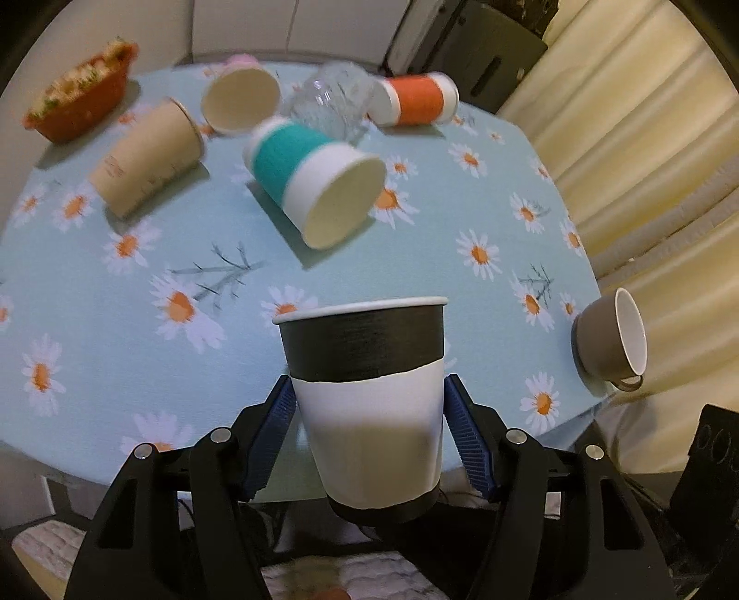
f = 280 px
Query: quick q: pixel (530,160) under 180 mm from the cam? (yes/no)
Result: No
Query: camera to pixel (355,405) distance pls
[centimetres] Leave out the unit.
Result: 8.8
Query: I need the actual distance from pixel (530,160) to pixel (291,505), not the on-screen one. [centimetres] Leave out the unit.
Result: 78.2
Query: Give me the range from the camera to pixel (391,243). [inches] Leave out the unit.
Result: 8.8
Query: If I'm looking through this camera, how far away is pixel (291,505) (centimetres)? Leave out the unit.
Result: 46.2
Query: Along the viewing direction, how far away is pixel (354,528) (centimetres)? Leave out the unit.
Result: 47.7
